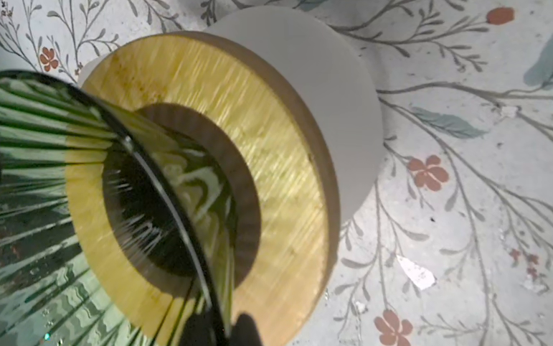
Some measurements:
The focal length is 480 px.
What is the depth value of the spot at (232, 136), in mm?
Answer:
Approx. 138 millimetres.
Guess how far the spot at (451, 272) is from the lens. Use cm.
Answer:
Approx. 22.9 centimetres.
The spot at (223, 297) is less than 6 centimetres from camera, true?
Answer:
No.
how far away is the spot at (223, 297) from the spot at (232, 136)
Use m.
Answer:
Approx. 0.047 metres.
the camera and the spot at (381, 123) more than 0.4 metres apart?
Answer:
No.
